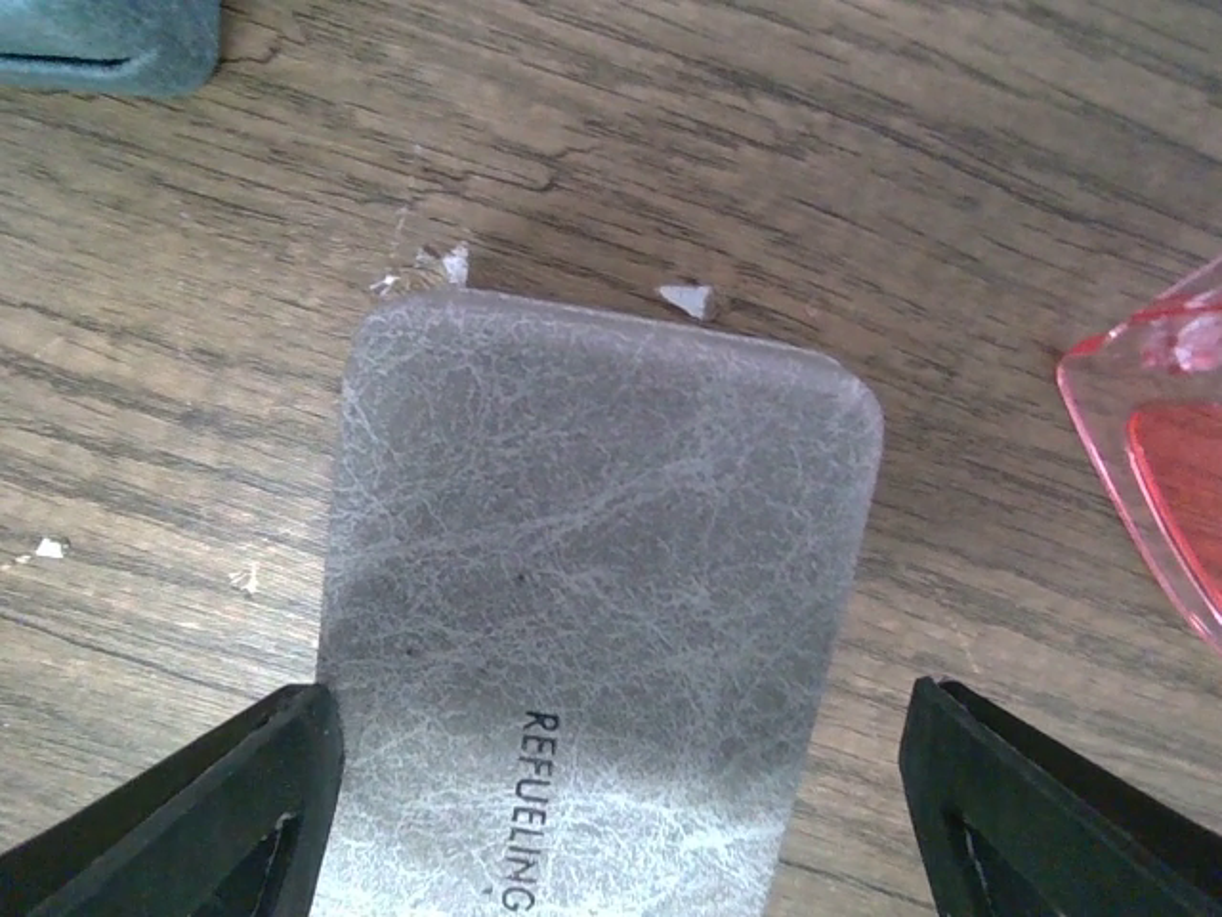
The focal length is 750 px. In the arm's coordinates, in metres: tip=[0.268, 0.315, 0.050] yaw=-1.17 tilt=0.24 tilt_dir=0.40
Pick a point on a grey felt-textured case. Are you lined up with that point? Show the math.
Grey felt-textured case: pixel (600, 511)
Going straight down, the gripper lands at: (619, 727)
Offset right in the picture ~ -0.003 m
Offset up in the picture ~ 0.028 m
Picture right, in the arm's axes = (cos(yaw), sin(yaw)) = (cos(-1.17), sin(-1.17)) = (0.390, -0.921)
Picture up, in the arm's axes = (-sin(yaw), cos(yaw)) = (0.921, 0.390)
Move = offset right * picture right + offset up * picture up = -0.003 * (0.390, -0.921) + 0.028 * (0.921, 0.390) = (0.025, 0.014) m
Target = tip + move = (0.268, 0.315) + (0.025, 0.014) = (0.293, 0.329) m
Length of the move = sqrt(0.025**2 + 0.014**2) = 0.029 m
Lined up (within 0.02 m)? 0.029 >= 0.02, so no
